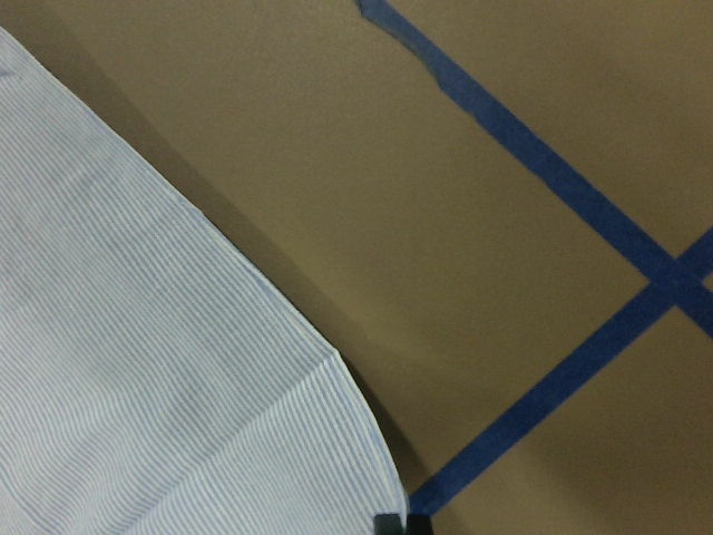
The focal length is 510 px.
The estimated distance from the surface at (17, 95) to the surface at (142, 180) is 78 millimetres.
The estimated distance from the surface at (281, 492) to the surface at (16, 368) is 134 millimetres.
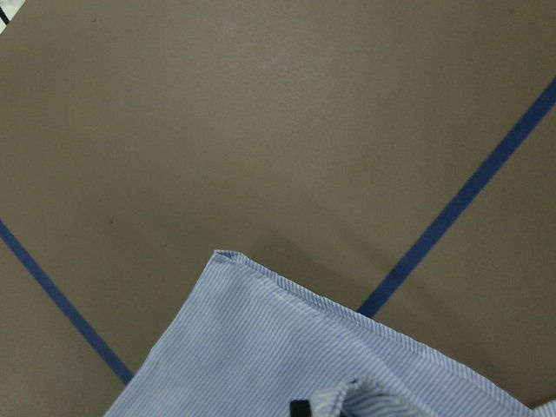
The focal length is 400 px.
The estimated distance from the surface at (339, 393) to the surface at (201, 186) is 169 millimetres.
The estimated distance from the surface at (6, 133) to the surface at (149, 189) is 156 millimetres.
